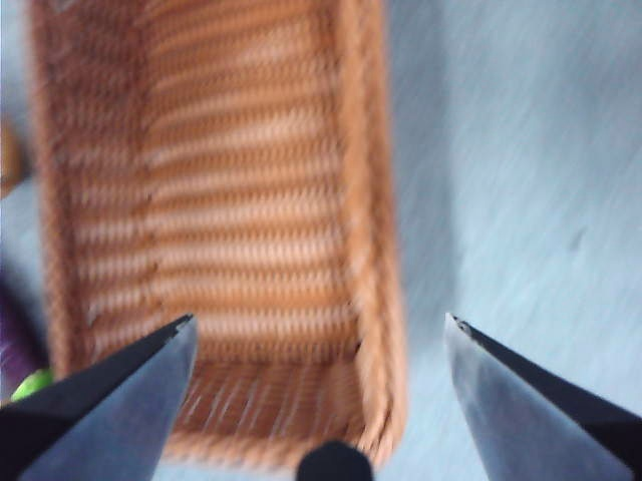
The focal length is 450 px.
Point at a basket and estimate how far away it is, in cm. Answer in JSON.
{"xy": [213, 130], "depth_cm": 26.9}
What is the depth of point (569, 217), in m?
0.221
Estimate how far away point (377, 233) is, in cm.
20.4
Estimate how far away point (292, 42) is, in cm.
25.3
